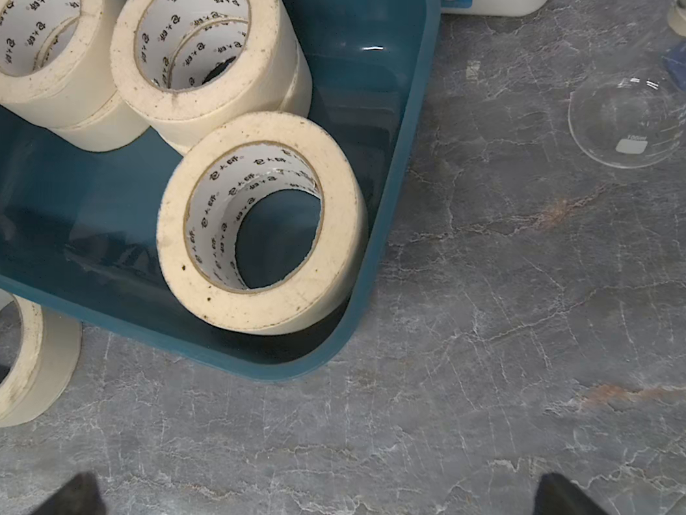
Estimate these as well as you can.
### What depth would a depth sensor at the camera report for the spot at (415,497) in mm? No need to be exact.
Maybe 257 millimetres.

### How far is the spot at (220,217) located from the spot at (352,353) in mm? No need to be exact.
approx 117 millimetres

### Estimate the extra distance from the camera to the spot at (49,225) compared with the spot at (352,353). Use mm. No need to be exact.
My estimate is 72 millimetres.

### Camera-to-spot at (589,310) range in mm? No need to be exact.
The spot at (589,310) sits about 262 millimetres away.

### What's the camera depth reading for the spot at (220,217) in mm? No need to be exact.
I'd estimate 279 millimetres.

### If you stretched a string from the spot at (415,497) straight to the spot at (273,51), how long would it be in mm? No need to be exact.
About 255 millimetres apart.

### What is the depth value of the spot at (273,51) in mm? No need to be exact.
The spot at (273,51) sits about 257 millimetres away.

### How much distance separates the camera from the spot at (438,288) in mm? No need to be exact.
Somewhere near 280 millimetres.

